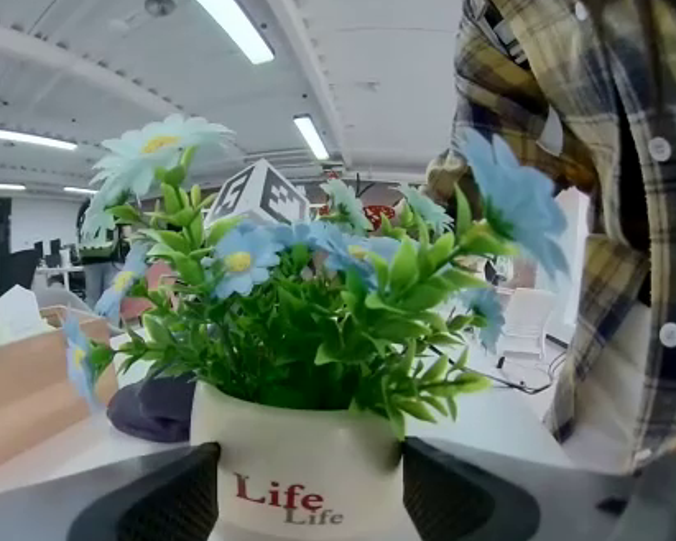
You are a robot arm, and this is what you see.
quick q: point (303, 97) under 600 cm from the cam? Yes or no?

yes

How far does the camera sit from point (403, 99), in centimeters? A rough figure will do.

around 283 cm

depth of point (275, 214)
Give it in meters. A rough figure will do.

around 0.20 m

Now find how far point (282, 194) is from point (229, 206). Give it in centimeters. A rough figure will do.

around 5 cm

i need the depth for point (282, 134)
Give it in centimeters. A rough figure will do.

around 383 cm

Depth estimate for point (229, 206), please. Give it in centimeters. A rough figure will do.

around 21 cm

